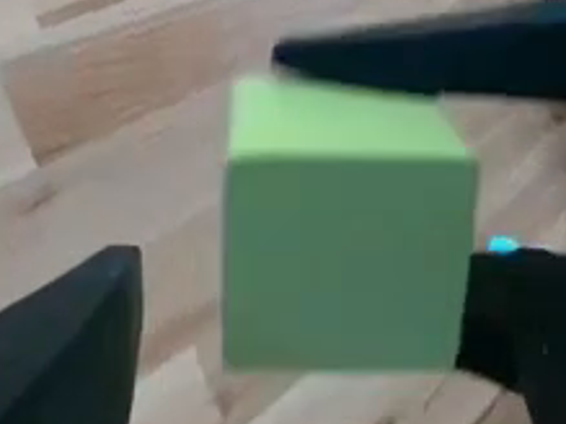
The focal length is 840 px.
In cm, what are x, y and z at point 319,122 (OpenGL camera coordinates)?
(0.5, 1.3, -11.8)

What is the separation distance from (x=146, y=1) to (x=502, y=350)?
21.7cm

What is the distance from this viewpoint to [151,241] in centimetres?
31.5

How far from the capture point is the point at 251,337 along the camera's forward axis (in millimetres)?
115

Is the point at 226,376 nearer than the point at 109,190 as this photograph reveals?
No

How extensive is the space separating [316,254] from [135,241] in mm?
208

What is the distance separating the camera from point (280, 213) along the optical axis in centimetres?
10.9

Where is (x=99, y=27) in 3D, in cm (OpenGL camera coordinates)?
(-6.8, 6.8, -30.2)

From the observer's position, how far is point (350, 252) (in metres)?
0.11

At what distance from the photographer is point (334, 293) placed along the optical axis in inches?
4.44

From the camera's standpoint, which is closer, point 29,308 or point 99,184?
point 29,308

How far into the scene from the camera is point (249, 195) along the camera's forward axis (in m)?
0.11

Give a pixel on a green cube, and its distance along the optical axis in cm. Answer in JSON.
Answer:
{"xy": [342, 226], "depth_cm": 11.0}

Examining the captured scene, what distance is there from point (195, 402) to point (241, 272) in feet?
0.74

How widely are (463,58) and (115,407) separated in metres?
0.08

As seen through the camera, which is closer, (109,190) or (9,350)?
(9,350)

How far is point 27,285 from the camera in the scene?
0.28m

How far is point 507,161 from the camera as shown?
471mm
